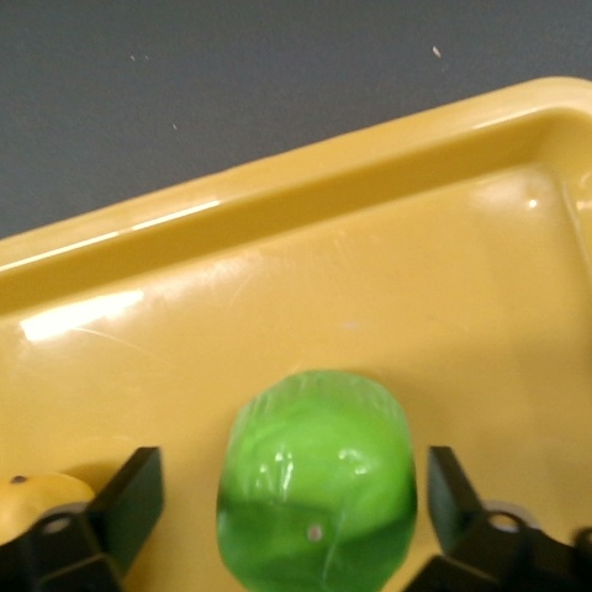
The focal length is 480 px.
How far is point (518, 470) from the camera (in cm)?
19.4
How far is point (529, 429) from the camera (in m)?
0.195
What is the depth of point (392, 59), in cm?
20.6
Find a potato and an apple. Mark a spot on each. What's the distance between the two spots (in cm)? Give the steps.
Potato: at (5, 501), depth ~ 16.1 cm
Apple: at (317, 481), depth ~ 13.0 cm
Gap in the image plane ~ 10.8 cm
Depth gap = 16.1 - 13.0 = 3.1 cm
Straight-line distance = sqrt(gap in the image plane**2 + depth gap**2) = sqrt(10.8**2 + 3.1**2) = 11.2 cm
